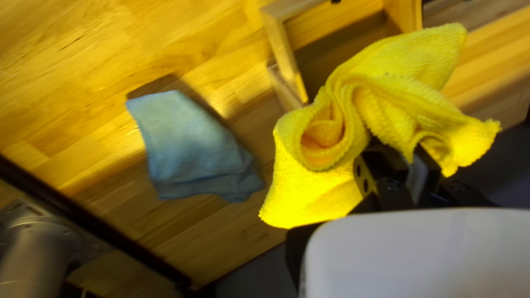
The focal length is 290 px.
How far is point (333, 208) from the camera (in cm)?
16.4
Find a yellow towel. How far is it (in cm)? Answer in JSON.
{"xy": [379, 91], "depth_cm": 12.4}
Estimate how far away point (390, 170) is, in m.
0.120
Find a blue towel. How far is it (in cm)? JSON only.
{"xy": [199, 161], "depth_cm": 47.4}
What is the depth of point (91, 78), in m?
0.400
